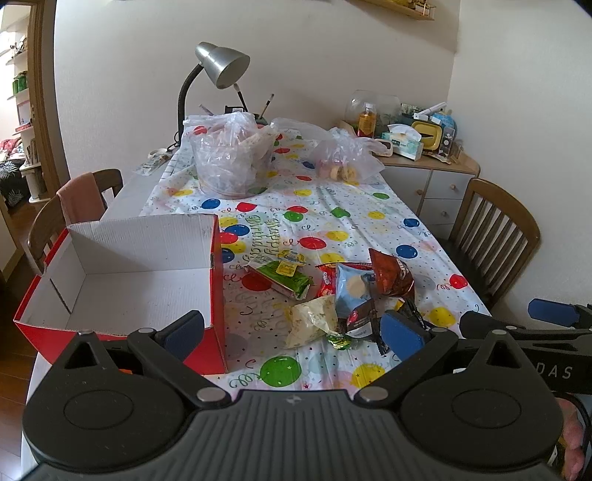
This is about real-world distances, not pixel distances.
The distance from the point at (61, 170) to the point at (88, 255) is 253 centimeters.
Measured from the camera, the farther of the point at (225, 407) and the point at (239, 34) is the point at (239, 34).
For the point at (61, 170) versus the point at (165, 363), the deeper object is the point at (61, 170).
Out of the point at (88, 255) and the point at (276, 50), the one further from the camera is the point at (276, 50).
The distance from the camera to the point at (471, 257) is 109 centimeters.
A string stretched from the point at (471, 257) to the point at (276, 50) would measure 122 centimeters.
